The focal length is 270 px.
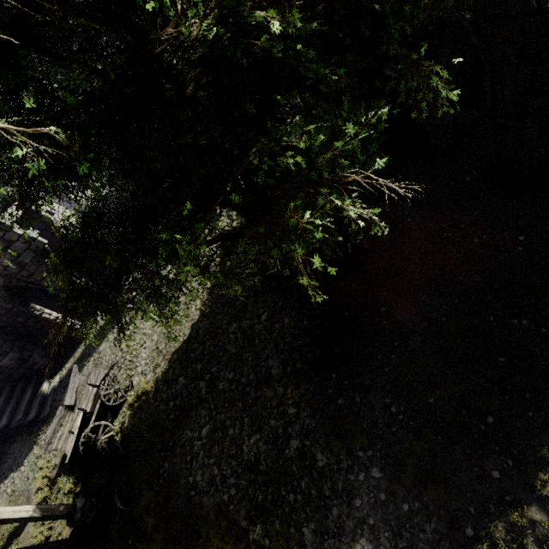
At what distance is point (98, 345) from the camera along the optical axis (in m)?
14.0

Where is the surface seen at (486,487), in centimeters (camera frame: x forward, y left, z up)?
(477, -369, -370)

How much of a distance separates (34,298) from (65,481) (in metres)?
10.2

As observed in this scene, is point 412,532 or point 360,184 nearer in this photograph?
point 412,532

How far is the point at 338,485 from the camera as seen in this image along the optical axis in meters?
5.89

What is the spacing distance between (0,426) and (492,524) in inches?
731

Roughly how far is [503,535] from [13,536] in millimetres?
15915

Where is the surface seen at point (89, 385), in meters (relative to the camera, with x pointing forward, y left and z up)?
(11.27, 7.59, -4.56)

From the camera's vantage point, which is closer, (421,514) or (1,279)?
(421,514)

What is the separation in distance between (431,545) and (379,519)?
881 mm

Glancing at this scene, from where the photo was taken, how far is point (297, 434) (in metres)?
6.91

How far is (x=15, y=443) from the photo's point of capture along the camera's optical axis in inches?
522

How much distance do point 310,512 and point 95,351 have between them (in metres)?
12.7

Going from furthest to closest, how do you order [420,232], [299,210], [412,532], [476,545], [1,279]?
[1,279], [420,232], [412,532], [476,545], [299,210]

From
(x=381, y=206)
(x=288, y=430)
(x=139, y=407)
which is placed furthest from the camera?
(x=139, y=407)

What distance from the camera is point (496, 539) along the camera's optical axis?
4355 millimetres

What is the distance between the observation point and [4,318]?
1316 cm

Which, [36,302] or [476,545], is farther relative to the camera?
[36,302]

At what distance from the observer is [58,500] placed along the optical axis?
993 centimetres

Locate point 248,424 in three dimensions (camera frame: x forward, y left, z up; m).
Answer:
(7.76, 0.74, -4.23)

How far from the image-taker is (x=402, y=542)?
195 inches

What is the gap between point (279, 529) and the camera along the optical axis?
19.6ft

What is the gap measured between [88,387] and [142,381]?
2.62m
